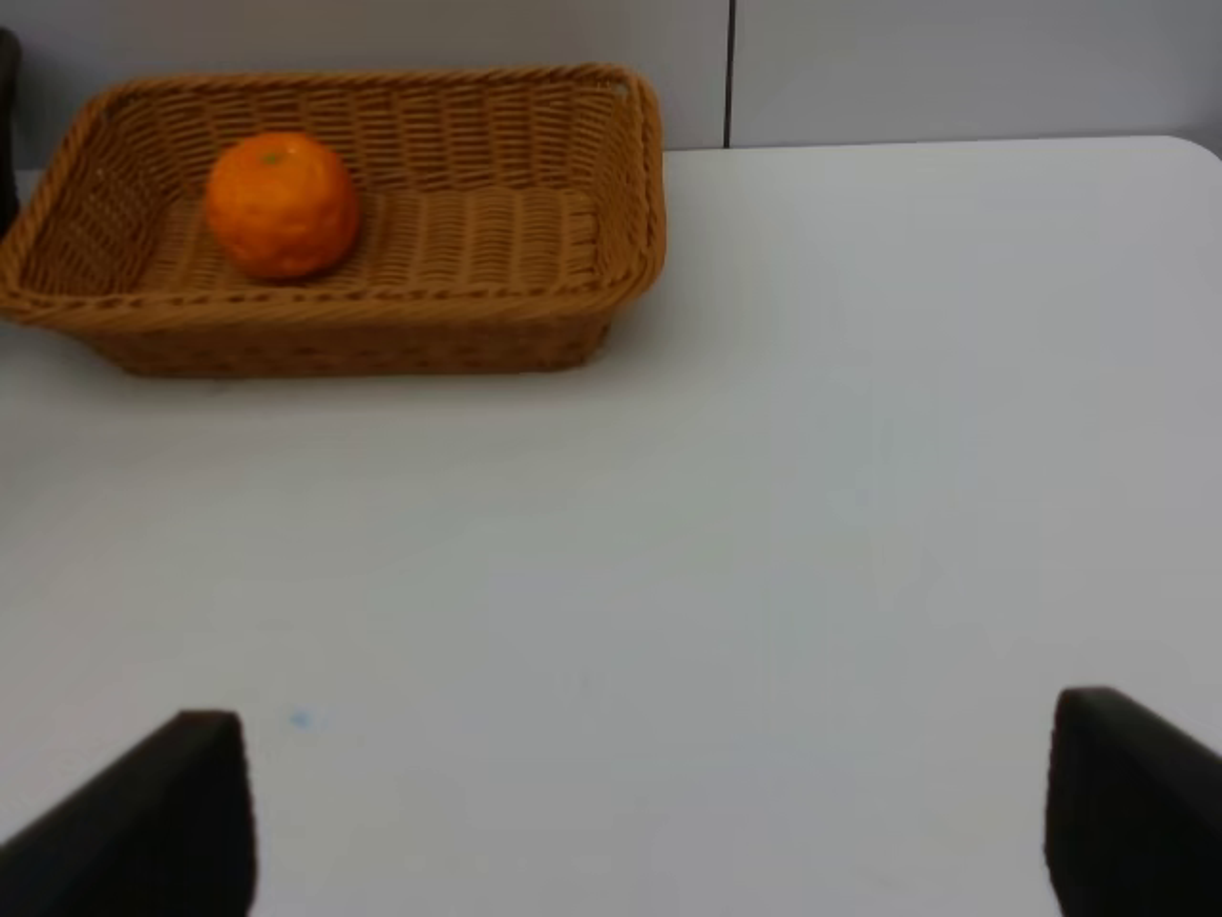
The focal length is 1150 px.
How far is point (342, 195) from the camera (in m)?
0.579
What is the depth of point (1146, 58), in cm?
63.8
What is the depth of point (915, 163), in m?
0.664
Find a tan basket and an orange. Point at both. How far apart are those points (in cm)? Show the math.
Tan basket: pixel (571, 333), depth ≈ 51.6 cm
Orange: pixel (283, 201), depth ≈ 55.8 cm
Difference across the image ≈ 15.6 cm
Depth difference = 55.8 - 51.6 = 4.2 cm
Distance = √(difference across the image² + depth difference²) = √(15.6² + 4.2²) = 16.2 cm
